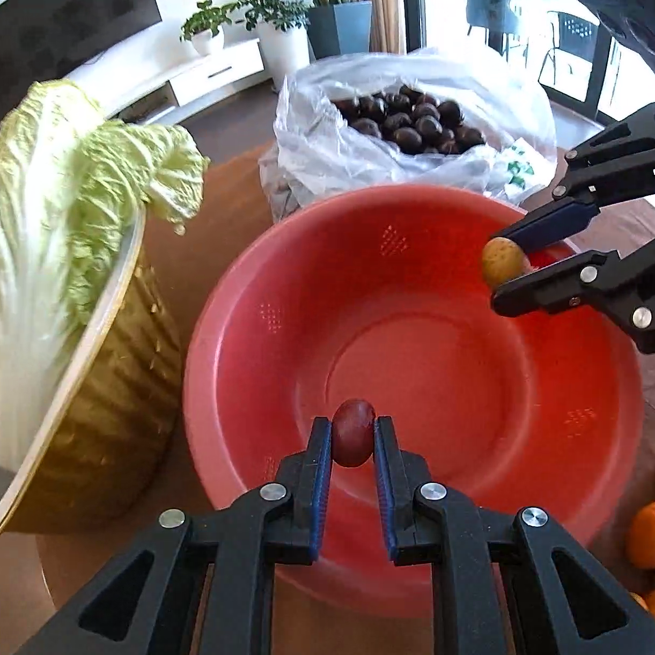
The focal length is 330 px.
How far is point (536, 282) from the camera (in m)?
0.116
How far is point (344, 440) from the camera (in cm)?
11.4
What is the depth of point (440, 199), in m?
0.161
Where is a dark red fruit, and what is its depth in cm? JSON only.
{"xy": [355, 440], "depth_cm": 11.4}
